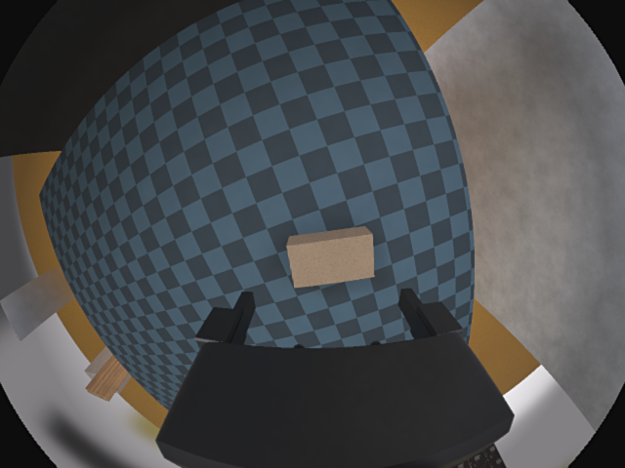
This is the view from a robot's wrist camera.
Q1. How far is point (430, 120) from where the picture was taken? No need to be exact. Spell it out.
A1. two hundred ten millimetres

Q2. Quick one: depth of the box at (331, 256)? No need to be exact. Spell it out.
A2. two hundred nineteen millimetres

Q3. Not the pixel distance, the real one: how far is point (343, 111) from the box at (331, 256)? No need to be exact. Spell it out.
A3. one hundred sixty millimetres

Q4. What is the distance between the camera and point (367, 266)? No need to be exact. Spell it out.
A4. two hundred twenty-three millimetres

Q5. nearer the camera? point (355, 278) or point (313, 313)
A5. point (355, 278)

